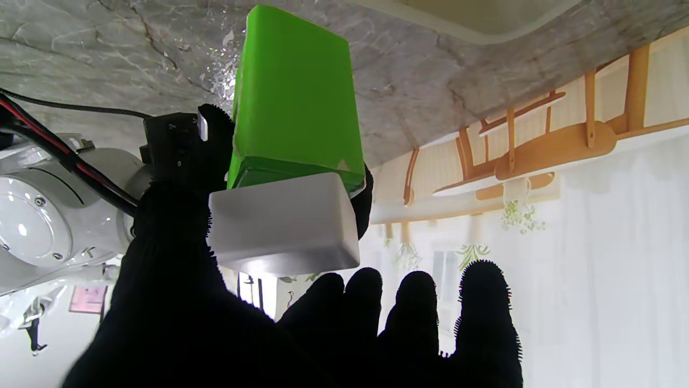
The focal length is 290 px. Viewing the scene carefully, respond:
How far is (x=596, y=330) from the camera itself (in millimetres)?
325

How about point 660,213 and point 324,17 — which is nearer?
point 324,17

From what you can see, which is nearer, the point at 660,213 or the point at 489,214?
the point at 660,213

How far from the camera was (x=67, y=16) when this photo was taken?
9.48 inches

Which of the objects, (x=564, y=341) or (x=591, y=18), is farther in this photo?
(x=564, y=341)

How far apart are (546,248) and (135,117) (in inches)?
24.15

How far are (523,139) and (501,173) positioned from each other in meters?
0.063

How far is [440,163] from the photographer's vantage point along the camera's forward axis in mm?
647

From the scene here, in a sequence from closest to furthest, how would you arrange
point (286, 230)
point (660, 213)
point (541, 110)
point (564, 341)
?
point (286, 230) < point (660, 213) < point (564, 341) < point (541, 110)

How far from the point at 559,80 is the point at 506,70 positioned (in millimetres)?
103

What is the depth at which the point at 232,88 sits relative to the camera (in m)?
0.372

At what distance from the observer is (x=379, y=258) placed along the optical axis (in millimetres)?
794

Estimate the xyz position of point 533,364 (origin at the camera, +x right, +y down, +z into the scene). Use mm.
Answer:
(255, 215, 377)

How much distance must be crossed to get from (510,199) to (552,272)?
5.09 inches

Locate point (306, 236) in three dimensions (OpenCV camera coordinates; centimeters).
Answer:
(-1.0, 1.2, 9.4)

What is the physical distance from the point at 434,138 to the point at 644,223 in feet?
1.258

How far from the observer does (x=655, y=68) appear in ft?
1.084

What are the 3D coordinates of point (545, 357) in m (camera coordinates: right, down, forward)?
(0.263, 0.200, 0.367)

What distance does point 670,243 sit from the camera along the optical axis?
286mm

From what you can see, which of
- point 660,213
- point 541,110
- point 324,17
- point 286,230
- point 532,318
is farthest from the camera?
point 541,110

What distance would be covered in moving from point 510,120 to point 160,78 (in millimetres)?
538

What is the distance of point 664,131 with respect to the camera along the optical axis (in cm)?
31.0

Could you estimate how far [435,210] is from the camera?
2.089 feet
